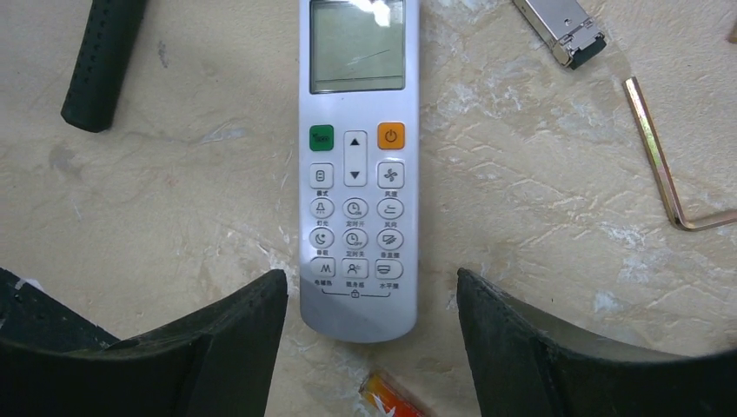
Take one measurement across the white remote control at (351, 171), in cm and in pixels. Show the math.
Real size ≈ 4.5 cm
Edges: (300, 171), (418, 171)
Size in the image = 418 - 300 = 118 px
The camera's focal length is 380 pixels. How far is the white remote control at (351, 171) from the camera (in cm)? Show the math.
Depth = focal length · real size / size in the image = 380 · 4.5 / 118 = 14.5 cm
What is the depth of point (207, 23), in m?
0.17
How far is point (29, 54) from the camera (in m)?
0.19
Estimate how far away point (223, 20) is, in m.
0.17
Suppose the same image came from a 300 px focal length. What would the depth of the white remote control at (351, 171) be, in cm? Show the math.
Depth = focal length · real size / size in the image = 300 · 4.5 / 118 = 11.4 cm
